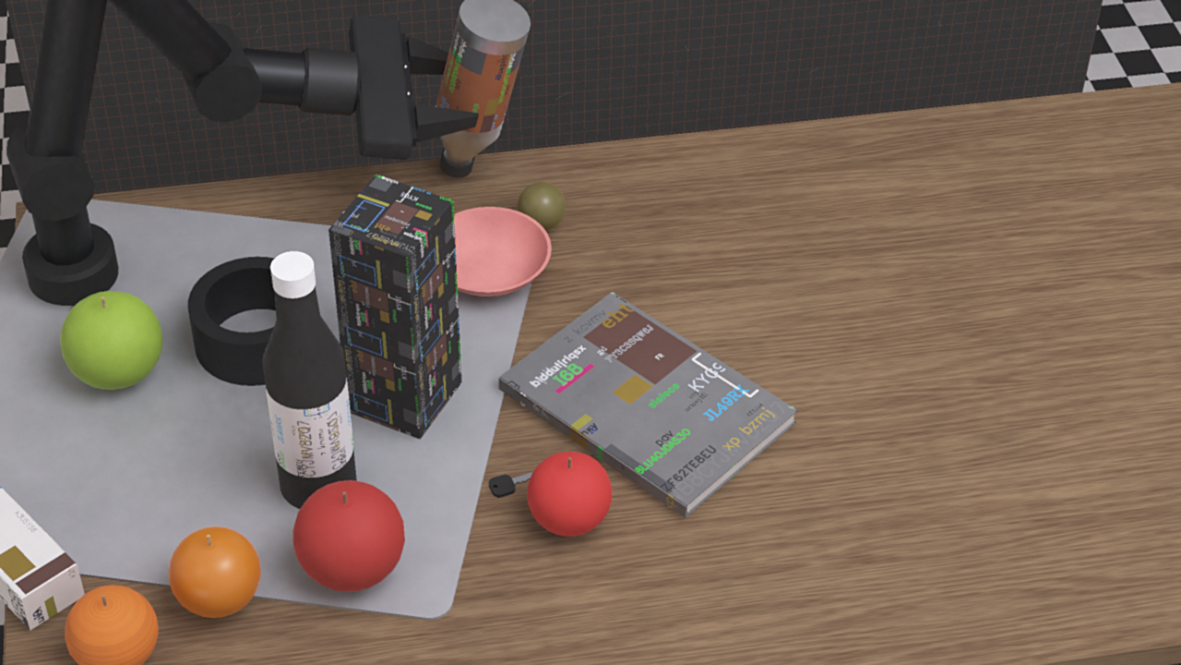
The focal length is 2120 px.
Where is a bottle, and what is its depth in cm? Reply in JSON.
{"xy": [305, 387], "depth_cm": 154.1}
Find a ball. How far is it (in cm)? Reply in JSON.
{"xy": [542, 204], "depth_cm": 184.3}
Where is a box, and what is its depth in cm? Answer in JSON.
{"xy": [398, 304], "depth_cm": 159.3}
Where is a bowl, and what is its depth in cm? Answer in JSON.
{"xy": [498, 250], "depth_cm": 184.5}
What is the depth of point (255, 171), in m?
2.265
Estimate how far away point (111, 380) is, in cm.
169.2
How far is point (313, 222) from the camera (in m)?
1.879
